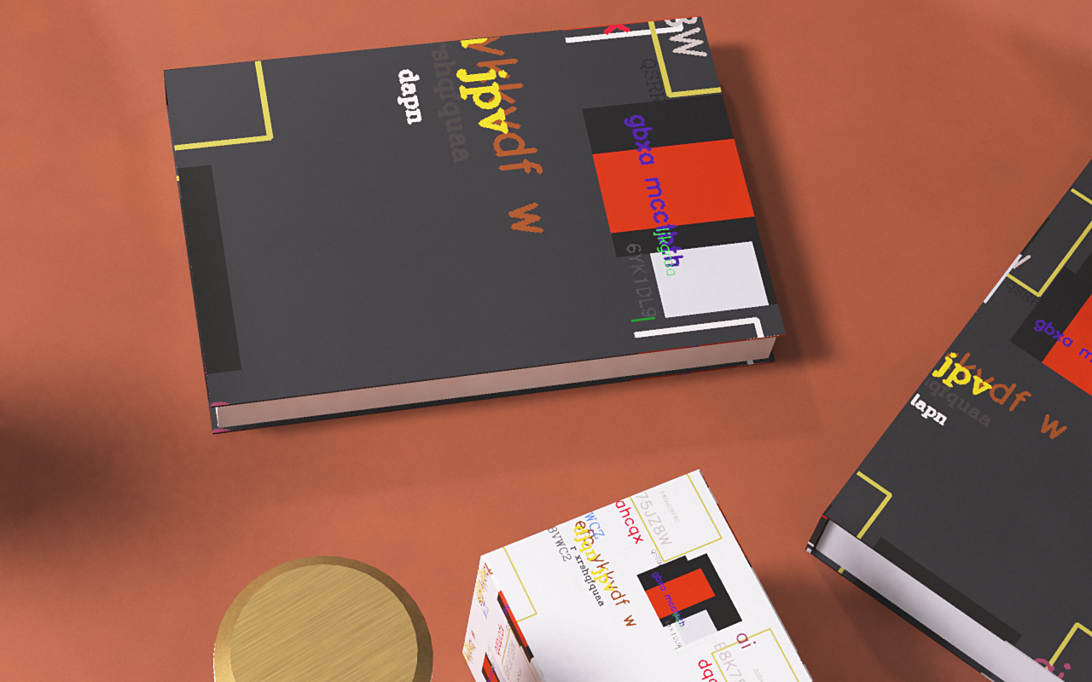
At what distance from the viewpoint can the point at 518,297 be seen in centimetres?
75.6

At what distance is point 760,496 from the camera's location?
75.4 cm

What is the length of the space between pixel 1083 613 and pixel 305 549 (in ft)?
0.773

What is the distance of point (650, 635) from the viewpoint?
25.42 inches

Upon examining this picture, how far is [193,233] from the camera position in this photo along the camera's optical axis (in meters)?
0.756

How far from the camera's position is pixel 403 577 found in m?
0.729

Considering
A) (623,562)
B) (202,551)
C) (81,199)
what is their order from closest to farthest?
(623,562)
(202,551)
(81,199)

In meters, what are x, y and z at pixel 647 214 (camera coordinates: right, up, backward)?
(0.033, 0.041, -0.776)

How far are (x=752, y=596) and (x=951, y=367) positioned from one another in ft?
0.441

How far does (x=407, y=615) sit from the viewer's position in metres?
0.581

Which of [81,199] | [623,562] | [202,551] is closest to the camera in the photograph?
[623,562]

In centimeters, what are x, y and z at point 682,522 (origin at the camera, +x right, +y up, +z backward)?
(3.8, -5.0, -66.2)

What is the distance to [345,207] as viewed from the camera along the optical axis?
76.6cm

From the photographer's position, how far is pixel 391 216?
766 mm

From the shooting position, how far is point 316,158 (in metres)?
0.773

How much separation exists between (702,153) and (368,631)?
0.266m

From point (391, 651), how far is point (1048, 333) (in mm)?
280

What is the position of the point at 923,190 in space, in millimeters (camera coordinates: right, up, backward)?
(129, 51, -814)

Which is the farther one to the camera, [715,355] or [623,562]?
[715,355]

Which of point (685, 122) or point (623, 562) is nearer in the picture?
point (623, 562)

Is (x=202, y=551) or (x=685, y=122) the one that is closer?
(x=202, y=551)
